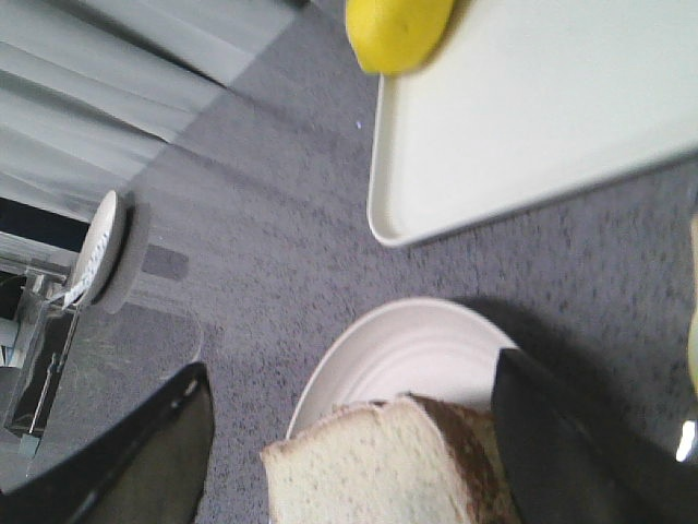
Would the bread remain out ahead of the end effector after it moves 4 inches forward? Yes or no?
No.

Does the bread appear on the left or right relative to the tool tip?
right

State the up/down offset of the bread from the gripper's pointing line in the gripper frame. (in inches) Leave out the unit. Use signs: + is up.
-2.7

